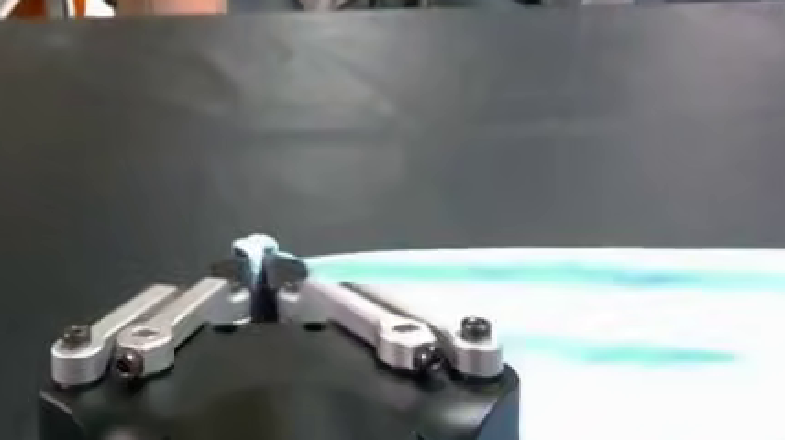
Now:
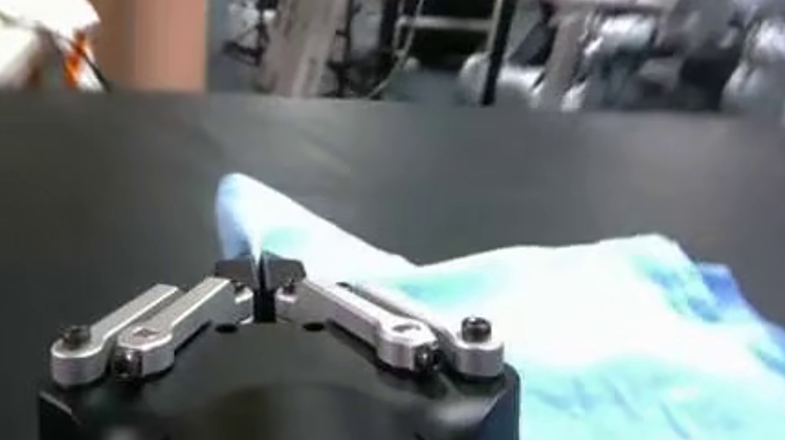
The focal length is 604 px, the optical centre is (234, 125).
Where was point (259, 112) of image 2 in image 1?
[278, 33]
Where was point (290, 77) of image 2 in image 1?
out of view
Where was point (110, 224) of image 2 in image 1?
[95, 197]
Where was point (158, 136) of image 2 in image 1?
[158, 72]
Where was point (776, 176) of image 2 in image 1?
out of view
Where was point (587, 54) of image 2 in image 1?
out of view
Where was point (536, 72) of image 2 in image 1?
out of view
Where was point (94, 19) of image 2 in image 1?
out of view
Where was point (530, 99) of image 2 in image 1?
out of view
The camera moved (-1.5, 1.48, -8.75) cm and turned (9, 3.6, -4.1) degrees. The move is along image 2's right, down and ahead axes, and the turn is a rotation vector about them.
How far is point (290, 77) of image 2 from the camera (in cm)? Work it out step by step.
Same point in image 1: out of view, so can't triangulate
Depth ≈ 276.4 cm
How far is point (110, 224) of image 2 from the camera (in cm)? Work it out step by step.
Same point in image 1: (95, 197)
Lens distortion: small
Corrected for the turn = (95, 197) rotated by (-9, -3.6, 4.1) degrees = (41, 286)
Parallax in x = 41 − 110 = -69 px
Pixels from centre = 41 − 234 = -193 px
Depth = (focal length × move right − pixels from centre × move ahead) ÷ parallax = (604 × (-1.5) − (-193) × (-8.75)) ÷ (-69) = (-906 − 1688.75) ÷ (-69) = -2594.75 ÷ (-69) = 37.6 cm
